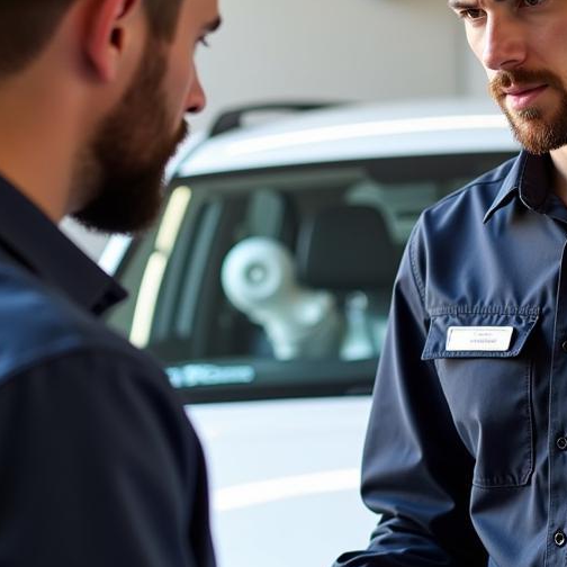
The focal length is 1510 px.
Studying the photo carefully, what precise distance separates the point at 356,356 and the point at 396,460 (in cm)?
136

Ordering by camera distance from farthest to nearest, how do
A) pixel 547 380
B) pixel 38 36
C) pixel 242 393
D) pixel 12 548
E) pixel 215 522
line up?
pixel 242 393
pixel 215 522
pixel 547 380
pixel 38 36
pixel 12 548

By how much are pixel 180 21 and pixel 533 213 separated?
0.76 meters

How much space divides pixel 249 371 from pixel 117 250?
505mm

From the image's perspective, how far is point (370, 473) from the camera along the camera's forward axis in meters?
1.79

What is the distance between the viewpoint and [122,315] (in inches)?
129

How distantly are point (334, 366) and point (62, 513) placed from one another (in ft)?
7.27

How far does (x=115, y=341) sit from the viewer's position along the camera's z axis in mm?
882

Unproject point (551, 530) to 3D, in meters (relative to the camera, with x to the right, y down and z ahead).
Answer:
(0.28, 0.26, 1.55)

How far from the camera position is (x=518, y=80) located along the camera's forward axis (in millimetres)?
1626

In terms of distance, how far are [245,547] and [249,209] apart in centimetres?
130

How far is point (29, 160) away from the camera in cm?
99

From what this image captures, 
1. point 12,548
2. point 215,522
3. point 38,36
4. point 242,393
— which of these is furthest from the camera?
point 242,393

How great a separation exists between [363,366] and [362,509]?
2.14 feet

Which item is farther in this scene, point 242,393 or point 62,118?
point 242,393

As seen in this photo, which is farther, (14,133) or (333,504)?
(333,504)

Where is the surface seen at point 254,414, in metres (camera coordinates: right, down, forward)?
(-0.05, 0.25, 2.89)

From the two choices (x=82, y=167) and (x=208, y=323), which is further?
(x=208, y=323)

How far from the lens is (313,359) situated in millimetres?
3088

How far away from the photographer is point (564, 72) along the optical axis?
1.60 metres

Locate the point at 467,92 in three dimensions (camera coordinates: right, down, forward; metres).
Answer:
(1.20, -1.24, 9.82)

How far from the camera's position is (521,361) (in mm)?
1617

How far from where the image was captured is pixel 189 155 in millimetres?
3577
